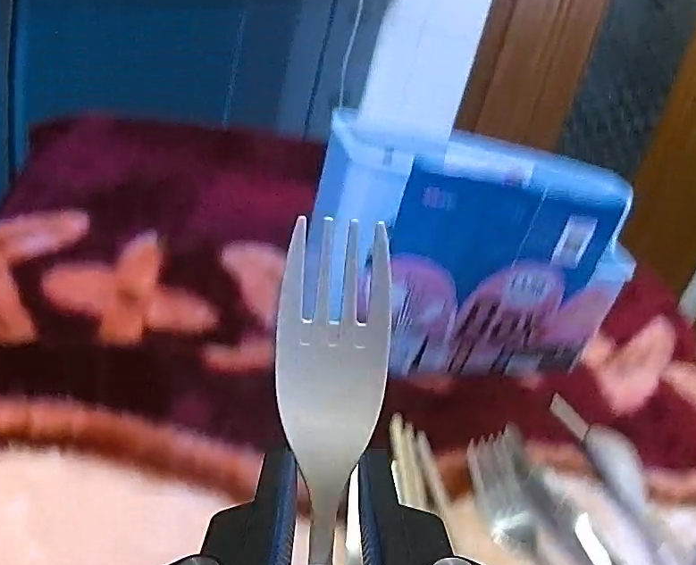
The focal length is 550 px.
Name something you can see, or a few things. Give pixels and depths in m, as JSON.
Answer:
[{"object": "white plastic fork", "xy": [331, 354], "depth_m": 0.130}, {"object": "blanket-covered table", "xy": [58, 514], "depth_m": 0.173}]

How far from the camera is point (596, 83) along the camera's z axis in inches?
53.35

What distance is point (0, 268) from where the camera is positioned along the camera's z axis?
0.913 ft

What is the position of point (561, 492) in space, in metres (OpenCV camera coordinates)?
(0.105, 0.100, 0.241)

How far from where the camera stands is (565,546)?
0.22 meters

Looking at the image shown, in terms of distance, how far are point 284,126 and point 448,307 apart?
102.9cm

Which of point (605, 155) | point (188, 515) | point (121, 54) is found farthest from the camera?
point (605, 155)

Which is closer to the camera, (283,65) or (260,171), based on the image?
(260,171)

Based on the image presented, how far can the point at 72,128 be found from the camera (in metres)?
0.45

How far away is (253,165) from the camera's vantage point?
1.530 ft

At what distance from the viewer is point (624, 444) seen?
0.27m

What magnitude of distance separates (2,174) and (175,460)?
50.0 cm

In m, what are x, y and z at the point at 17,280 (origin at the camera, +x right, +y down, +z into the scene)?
(-0.190, -0.004, 0.277)

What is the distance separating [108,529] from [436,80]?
1571mm

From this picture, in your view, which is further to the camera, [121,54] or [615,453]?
[121,54]

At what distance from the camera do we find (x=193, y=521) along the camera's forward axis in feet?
0.62

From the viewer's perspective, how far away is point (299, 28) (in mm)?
1063

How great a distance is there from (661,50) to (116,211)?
1.48 m
